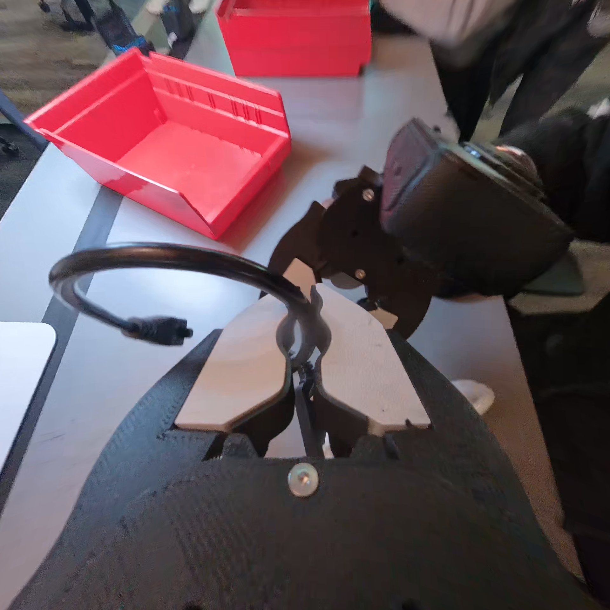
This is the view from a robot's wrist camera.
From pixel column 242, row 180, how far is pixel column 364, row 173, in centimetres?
27.7
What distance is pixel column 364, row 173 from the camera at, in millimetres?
134
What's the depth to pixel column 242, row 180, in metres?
0.360
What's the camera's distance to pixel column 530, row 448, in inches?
10.5
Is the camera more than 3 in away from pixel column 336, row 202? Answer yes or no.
Yes.
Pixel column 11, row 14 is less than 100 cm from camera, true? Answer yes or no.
No.
